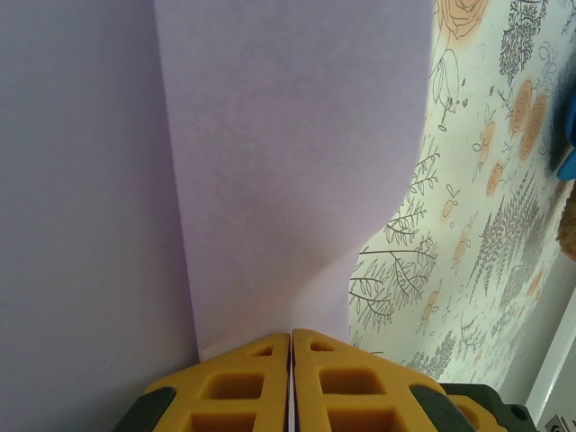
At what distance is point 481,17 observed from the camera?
0.122 meters

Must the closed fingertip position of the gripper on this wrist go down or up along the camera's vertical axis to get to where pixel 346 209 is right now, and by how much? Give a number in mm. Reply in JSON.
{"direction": "up", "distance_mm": 37}

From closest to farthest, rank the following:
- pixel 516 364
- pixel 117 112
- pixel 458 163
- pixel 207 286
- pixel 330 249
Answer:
pixel 117 112
pixel 207 286
pixel 330 249
pixel 458 163
pixel 516 364

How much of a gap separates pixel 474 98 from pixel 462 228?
67 mm

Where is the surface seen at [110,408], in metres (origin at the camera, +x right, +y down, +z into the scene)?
(-0.033, 0.036, 0.066)

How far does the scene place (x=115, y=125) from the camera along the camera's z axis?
0.052 meters

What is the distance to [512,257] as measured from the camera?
29.8 centimetres

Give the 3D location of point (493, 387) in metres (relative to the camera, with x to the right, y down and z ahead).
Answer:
(0.312, 0.255, 0.522)

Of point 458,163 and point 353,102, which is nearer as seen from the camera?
point 353,102

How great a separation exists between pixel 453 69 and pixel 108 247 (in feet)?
0.390

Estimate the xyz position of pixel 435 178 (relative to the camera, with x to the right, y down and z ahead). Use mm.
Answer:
(58, -14, 136)

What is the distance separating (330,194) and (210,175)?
34mm

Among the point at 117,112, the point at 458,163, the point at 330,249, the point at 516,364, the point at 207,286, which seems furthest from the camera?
the point at 516,364

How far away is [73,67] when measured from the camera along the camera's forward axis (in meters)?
0.046

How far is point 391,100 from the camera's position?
0.092 m

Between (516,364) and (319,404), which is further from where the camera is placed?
(516,364)

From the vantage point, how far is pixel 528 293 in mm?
458

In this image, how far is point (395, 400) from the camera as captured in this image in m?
0.059

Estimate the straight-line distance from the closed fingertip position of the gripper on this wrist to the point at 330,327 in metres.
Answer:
0.021

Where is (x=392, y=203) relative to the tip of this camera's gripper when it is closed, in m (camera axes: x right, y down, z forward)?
(0.034, -0.039, 0.022)

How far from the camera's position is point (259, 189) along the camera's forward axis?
7.1 cm

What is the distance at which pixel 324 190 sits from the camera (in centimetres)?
8.4

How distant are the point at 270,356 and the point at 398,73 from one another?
7.6cm

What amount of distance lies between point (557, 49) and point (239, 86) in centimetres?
22.4

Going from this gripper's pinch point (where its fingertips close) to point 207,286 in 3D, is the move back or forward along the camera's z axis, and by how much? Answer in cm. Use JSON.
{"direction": "back", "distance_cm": 2.2}

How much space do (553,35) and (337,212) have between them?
0.187 m

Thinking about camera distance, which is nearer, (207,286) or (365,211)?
(207,286)
